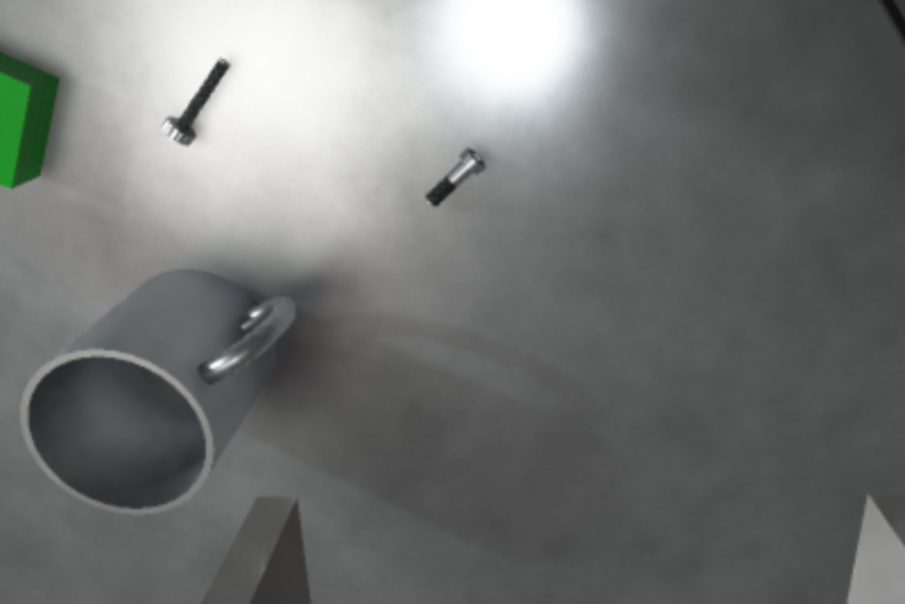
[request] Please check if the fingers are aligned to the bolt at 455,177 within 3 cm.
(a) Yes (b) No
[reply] (b) No
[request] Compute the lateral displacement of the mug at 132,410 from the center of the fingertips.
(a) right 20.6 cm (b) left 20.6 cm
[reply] (b) left 20.6 cm
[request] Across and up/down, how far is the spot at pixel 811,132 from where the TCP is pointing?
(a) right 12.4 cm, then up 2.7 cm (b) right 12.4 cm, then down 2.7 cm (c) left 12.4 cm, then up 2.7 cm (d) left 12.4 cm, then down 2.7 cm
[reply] (a) right 12.4 cm, then up 2.7 cm
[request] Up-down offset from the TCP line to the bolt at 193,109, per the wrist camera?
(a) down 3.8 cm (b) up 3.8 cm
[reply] (b) up 3.8 cm
